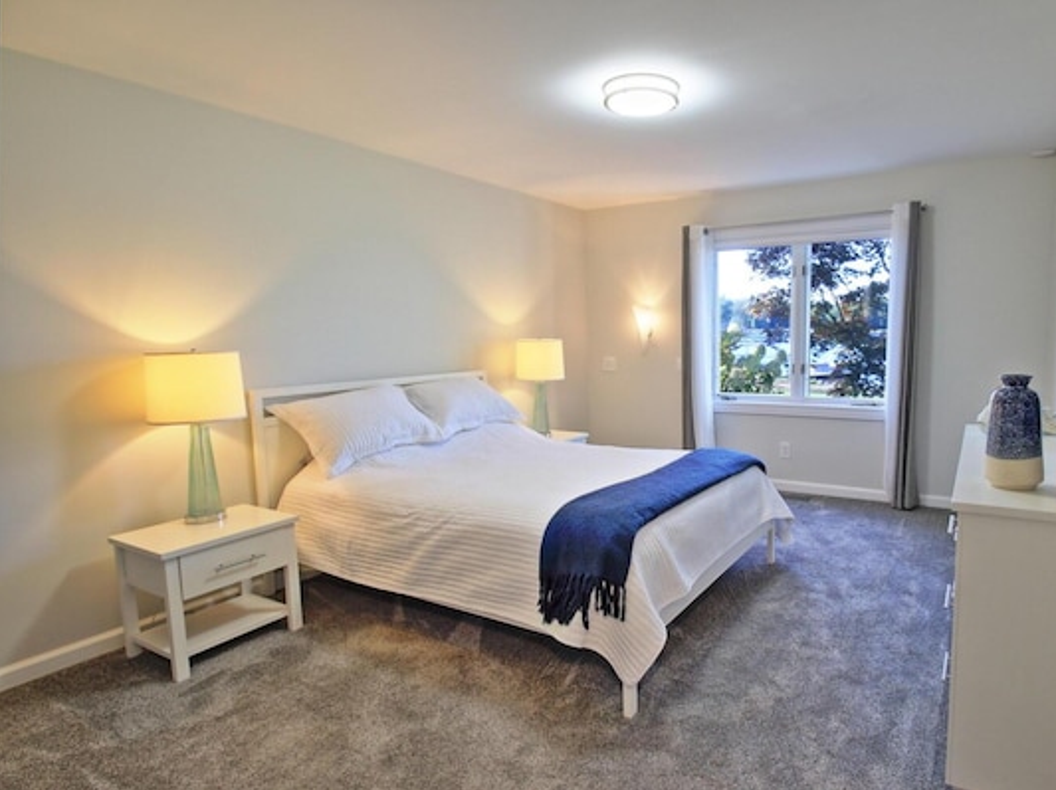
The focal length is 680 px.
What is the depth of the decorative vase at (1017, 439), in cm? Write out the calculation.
Edges: (1014, 374), (1014, 491)
Physical size ~ 32.5 cm
Size in pixels = 491 - 374 = 117 px
Depth = focal length * physical size / size in pixels = 680 * 32.5 / 117 = 188.9 cm
